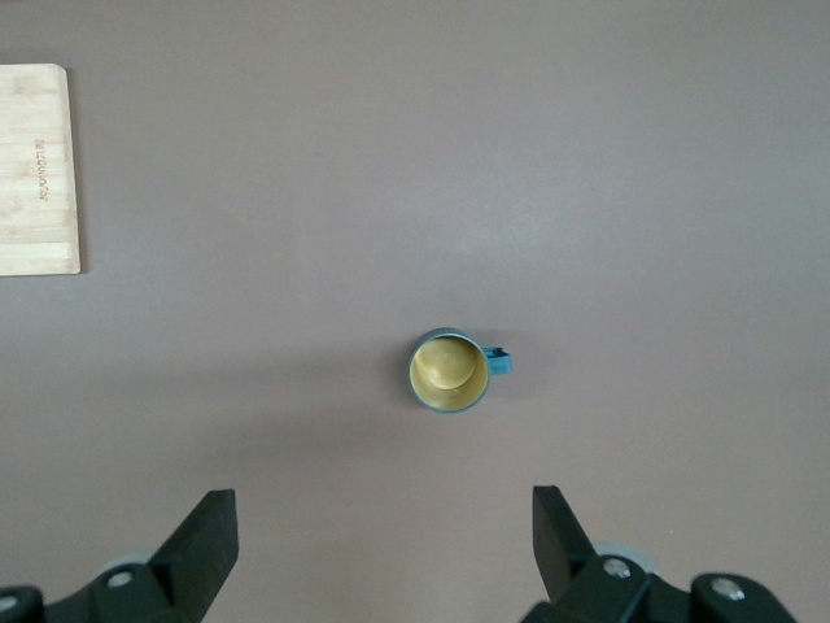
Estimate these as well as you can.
The gripper's remaining advance to be level with the cup is 42.7 centimetres.
For the fingers to line up with the cup, the hand should shift 5.3 centimetres to the right.
